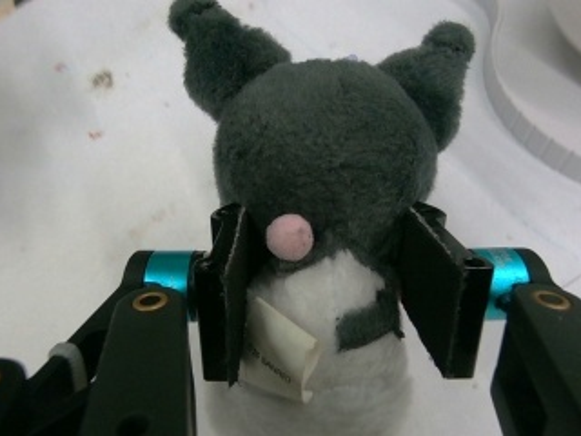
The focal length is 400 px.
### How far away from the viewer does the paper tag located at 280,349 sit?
Around 3.3 in.

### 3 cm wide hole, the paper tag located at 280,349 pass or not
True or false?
True

